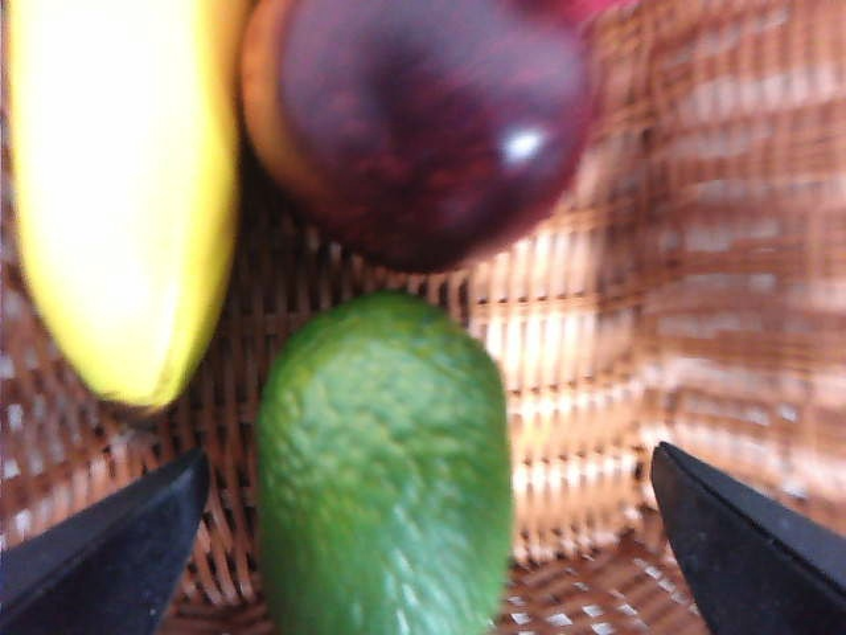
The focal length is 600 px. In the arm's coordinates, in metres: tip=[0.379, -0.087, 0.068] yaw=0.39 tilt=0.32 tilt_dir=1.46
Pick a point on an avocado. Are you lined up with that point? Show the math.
Avocado: at (382, 476)
Spot straight below the gripper: (437, 462)
Gap right in the image ≈ -0.012 m
Gap up in the image ≈ 0.005 m, after correcting for the viewing angle (in raw pixels, the point is below the landing spot)
Image right, in the arm's axes = (cos(yaw), sin(yaw)) = (cos(0.39), sin(0.39)) = (0.925, 0.380)
Image up, in the arm's axes = (-sin(yaw), cos(yaw)) = (-0.380, 0.925)
Move = gap right × image right + gap up × image up = -0.012 × (0.925, 0.380) + 0.005 × (-0.380, 0.925) = (-0.013, 0.000) m
New position = tip + move = (0.379, -0.087) + (-0.013, 0.000) = (0.366, -0.087) m
Length of the move = √((-0.013)² + 0.000²) = 0.013 m
Lined up (within 0.02 m)? 0.013 < 0.02, so yes
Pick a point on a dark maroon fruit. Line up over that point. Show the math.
Dark maroon fruit: at (423, 118)
Spot straight below the gripper: (437, 462)
Gap right in the image ≈ -0.006 m
Gap up in the image ≈ 0.063 m
Image right, in the arm's axes = (cos(yaw), sin(yaw)) = (cos(0.39), sin(0.39)) = (0.925, 0.380)
Image up, in the arm's axes = (-sin(yaw), cos(yaw)) = (-0.380, 0.925)
Move = gap right × image right + gap up × image up = -0.006 × (0.925, 0.380) + 0.063 × (-0.380, 0.925) = (-0.029, 0.056) m
New position = tip + move = (0.379, -0.087) + (-0.029, 0.056) = (0.350, -0.031) m
Length of the move = √((-0.029)² + 0.056²) = 0.063 m
Already lined up (within 0.02 m)? 0.063 ≥ 0.02, so no
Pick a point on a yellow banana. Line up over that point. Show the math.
Yellow banana: at (126, 199)
Spot straight below the gripper: (437, 462)
Gap right in the image ≈ -0.055 m
Gap up in the image ≈ 0.053 m
Image right, in the arm's axes = (cos(yaw), sin(yaw)) = (cos(0.39), sin(0.39)) = (0.925, 0.380)
Image up, in the arm's axes = (-sin(yaw), cos(yaw)) = (-0.380, 0.925)
Move = gap right × image right + gap up × image up = -0.055 × (0.925, 0.380) + 0.053 × (-0.380, 0.925) = (-0.071, 0.028) m
New position = tip + move = (0.379, -0.087) + (-0.071, 0.028) = (0.308, -0.059) m
Length of the move = √((-0.071)² + 0.028²) = 0.076 m
Already lined up (within 0.02 m)? 0.076 ≥ 0.02, so no
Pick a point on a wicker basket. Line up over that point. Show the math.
Wicker basket: at (686, 265)
Spot straight below the gripper: (437, 462)
Gap right in the image ≈ 0.067 m
Gap up in the image ≈ 0.040 m
Image right, in the arm's axes = (cos(yaw), sin(yaw)) = (cos(0.39), sin(0.39)) = (0.925, 0.380)
Image up, in the arm's axes = (-sin(yaw), cos(yaw)) = (-0.380, 0.925)
Move = gap right × image right + gap up × image up = 0.067 × (0.925, 0.380) + 0.040 × (-0.380, 0.925) = (0.047, 0.062) m
New position = tip + move = (0.379, -0.087) + (0.047, 0.062) = (0.426, -0.025) m
Length of the move = √(0.047² + 0.062²) = 0.078 m
Already lined up (within 0.02 m)? 0.078 ≥ 0.02, so no
